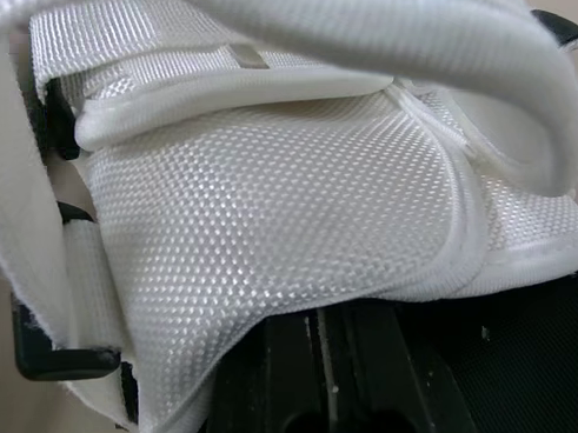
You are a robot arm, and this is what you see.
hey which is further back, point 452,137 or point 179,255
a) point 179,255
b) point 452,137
b)

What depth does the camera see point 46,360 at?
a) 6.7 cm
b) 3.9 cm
a)

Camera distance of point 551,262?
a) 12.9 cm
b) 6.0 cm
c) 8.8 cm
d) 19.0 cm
c)

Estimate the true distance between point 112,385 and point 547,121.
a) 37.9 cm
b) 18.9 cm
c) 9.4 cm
c)

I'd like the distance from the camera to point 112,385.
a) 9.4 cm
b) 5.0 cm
a)

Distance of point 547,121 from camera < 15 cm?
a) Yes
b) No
a)

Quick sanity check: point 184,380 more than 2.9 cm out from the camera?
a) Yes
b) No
a)

